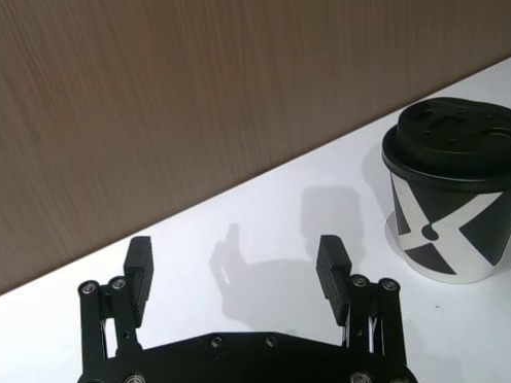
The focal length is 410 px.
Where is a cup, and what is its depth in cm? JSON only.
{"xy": [457, 195], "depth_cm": 22.2}
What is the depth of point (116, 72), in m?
0.335
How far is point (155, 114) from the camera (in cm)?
36.6
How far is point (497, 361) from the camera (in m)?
0.224
